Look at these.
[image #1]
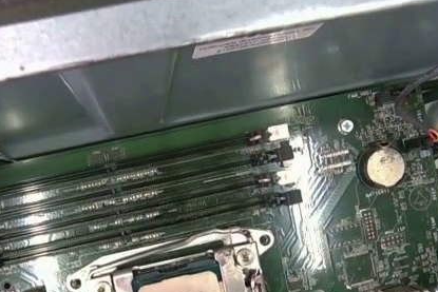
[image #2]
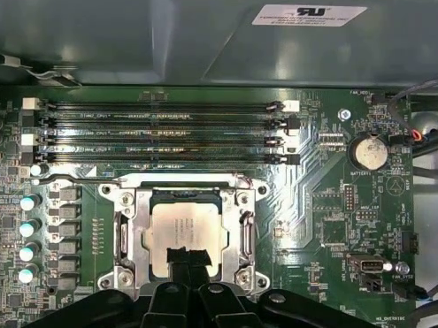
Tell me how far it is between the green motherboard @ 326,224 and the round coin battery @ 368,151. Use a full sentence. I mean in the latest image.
In the real scene, the green motherboard @ 326,224 and the round coin battery @ 368,151 are separated by 5.1 cm, point to point.

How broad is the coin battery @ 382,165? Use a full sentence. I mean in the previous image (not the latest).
The width of the coin battery @ 382,165 is 2.3 cm.

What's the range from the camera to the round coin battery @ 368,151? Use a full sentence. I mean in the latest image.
The camera sees the round coin battery @ 368,151 at a depth of 21.3 cm.

